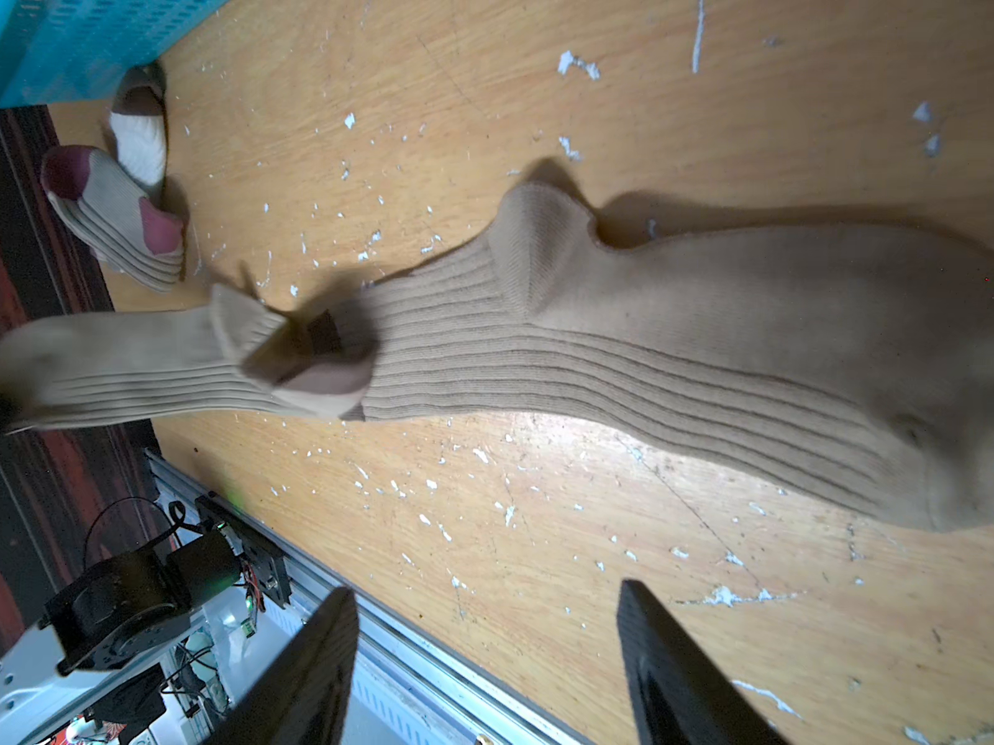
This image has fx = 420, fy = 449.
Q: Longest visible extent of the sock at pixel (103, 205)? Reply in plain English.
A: around 156 millimeters
